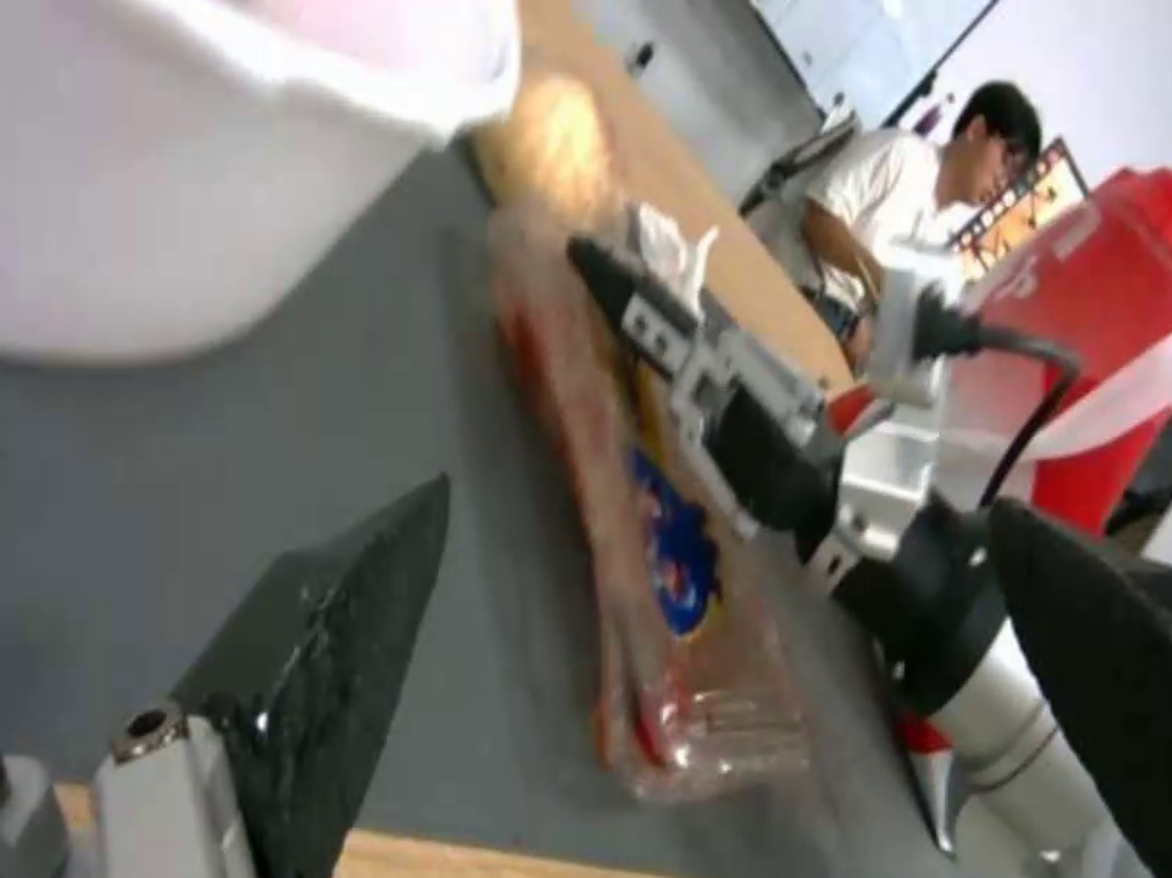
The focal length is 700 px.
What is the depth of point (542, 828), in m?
0.20
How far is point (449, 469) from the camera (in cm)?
23.8
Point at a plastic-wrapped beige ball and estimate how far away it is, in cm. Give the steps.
Pixel: (550, 153)
Edge pixels: (481, 175), (608, 133)
Size in pixels = √((608 − 481)² + (175 − 133)²) = 134 px
Real size ≈ 6.4 cm
Distance = focal length × real size / size in pixels = 700 × 6.4 / 134 = 33.4 cm
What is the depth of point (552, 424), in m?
0.27
